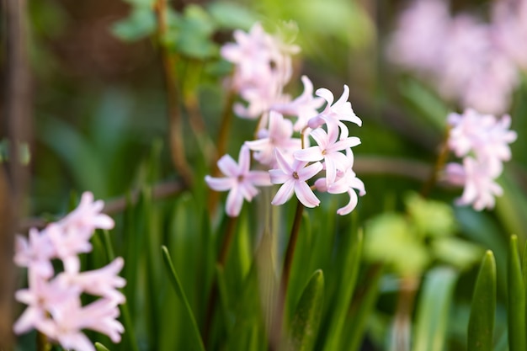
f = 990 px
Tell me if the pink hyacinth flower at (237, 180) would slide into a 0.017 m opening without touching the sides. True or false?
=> false
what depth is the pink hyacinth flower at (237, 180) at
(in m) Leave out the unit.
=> 0.498
